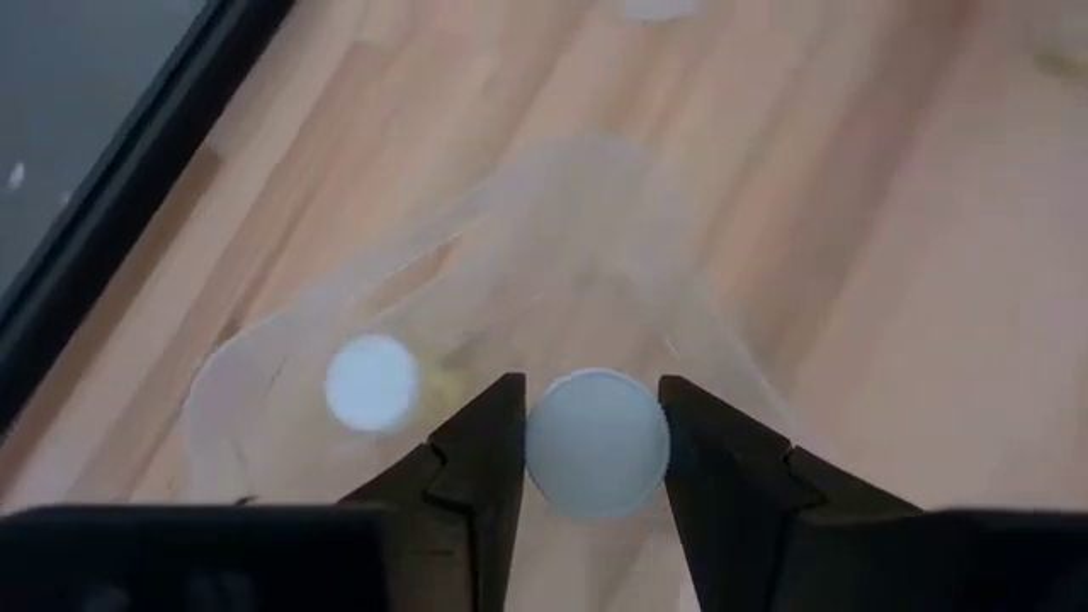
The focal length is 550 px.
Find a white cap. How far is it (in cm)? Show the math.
Pixel: (599, 425)
Opposite edges: (597, 369), (597, 517)
Size in pixels = 517 - 369 = 148 px
Physical size ≈ 2.3 cm
Distance = focal length * physical size / size in pixels = 550 * 2.3 / 148 = 8.5 cm
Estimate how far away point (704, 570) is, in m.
0.082
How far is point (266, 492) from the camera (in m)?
0.203
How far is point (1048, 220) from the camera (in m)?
0.188
